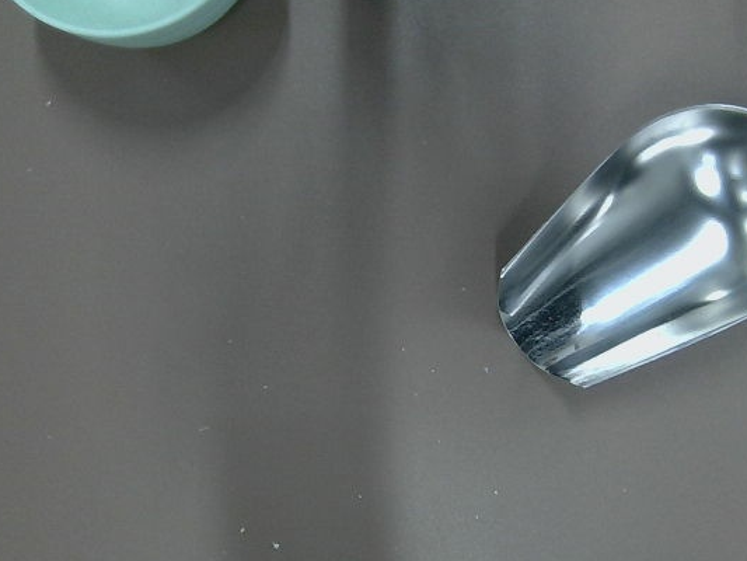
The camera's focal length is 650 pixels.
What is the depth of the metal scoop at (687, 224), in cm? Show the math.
Actual size ≈ 10.1 cm
Endpoints: (642, 127), (734, 324)
Size in pixels = √((734 − 642)² + (324 − 127)²) = 217 px
Depth = focal length × actual size / size in pixels = 650 × 10.1 / 217 = 30.3 cm
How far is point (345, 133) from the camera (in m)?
0.33
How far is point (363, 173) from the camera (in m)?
0.33
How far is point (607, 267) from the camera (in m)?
0.31
